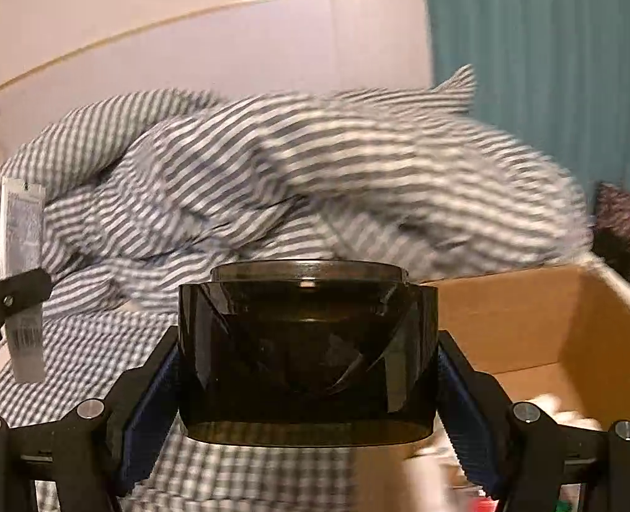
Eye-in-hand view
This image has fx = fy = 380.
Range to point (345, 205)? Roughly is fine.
0.50 metres
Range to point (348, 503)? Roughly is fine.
0.33 metres
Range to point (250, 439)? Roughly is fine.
0.10 metres
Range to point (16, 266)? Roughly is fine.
0.17 metres
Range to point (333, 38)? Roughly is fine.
1.19 metres
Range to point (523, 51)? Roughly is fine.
1.22 metres
